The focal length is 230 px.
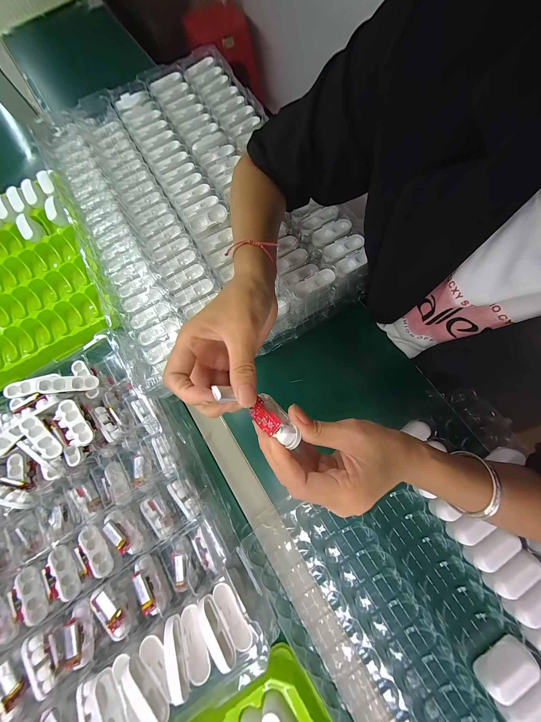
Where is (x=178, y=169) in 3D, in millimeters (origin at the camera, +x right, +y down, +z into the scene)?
(-163, -339, 402)

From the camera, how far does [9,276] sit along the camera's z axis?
1.487 feet

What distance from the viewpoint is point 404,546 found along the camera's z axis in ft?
0.999

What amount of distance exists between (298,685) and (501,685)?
220 millimetres

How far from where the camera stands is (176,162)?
409mm

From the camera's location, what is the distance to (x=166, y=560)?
1.005 feet

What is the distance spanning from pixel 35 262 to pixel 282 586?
0.708 metres

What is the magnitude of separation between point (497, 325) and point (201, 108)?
2.018ft

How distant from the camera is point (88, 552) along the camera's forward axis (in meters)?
0.291

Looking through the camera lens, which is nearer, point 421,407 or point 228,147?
point 421,407

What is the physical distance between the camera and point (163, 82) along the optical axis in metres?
0.456

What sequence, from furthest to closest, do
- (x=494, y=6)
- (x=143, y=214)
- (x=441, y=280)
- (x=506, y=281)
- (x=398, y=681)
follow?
(x=143, y=214) → (x=398, y=681) → (x=441, y=280) → (x=506, y=281) → (x=494, y=6)

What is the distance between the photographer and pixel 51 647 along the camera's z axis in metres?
0.265

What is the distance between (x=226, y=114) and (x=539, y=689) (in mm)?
919

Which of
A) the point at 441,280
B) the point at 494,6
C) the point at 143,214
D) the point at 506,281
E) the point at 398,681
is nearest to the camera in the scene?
the point at 494,6

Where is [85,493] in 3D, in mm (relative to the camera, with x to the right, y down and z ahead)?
(-267, 191, 329)

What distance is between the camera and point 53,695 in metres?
0.253

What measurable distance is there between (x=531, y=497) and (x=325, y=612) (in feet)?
0.893

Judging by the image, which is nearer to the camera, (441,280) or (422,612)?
(441,280)

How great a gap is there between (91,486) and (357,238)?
0.541m

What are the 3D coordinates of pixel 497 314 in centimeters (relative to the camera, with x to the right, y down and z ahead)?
(19.7, -4.1, 19.8)

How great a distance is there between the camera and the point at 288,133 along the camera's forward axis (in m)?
0.235

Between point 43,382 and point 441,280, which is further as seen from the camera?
point 43,382
